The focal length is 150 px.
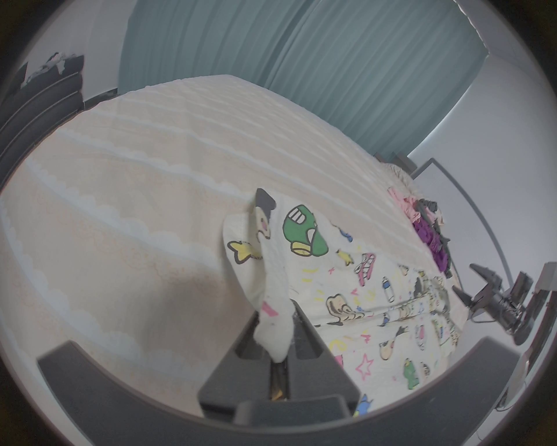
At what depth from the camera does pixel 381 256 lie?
19.2cm

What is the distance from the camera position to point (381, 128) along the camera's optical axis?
48.26 inches

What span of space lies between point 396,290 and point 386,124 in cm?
179.5

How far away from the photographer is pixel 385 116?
1.113 m

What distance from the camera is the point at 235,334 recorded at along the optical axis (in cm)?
8.4

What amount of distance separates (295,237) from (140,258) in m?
0.127

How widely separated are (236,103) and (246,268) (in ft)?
1.472

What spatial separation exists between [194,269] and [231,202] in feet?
0.241

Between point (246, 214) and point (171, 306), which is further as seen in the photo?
point (246, 214)

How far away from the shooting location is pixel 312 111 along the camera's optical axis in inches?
46.35

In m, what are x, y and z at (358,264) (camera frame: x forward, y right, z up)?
(0.157, 0.092, -0.048)

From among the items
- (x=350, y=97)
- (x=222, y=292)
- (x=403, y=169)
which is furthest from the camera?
(x=403, y=169)

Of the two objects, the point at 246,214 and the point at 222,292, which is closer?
the point at 222,292

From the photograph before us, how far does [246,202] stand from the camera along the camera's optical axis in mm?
153

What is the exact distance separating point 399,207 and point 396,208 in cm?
7.5

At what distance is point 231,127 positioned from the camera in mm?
240

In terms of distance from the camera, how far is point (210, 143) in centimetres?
18.5

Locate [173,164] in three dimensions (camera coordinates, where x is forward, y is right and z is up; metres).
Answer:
(0.137, -0.114, 0.063)

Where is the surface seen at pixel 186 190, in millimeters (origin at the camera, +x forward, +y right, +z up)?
(128, -87, 32)

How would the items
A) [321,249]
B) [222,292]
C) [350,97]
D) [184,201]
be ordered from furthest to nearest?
[350,97], [321,249], [184,201], [222,292]

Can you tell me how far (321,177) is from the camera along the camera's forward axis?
0.279 m

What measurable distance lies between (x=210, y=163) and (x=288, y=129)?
30.1 centimetres

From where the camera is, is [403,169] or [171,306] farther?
[403,169]
